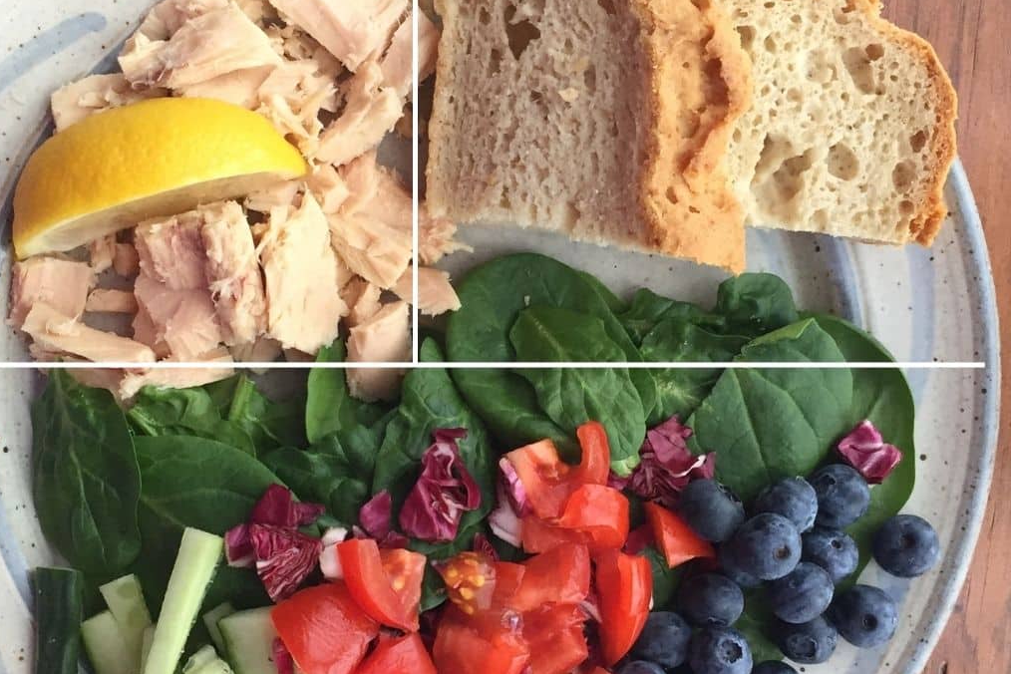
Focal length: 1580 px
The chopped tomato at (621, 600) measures 1 cm across.
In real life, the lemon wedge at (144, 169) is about 6 cm long.
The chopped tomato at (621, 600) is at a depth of 36 cm.
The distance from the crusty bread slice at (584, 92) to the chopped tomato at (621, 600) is 12 cm.
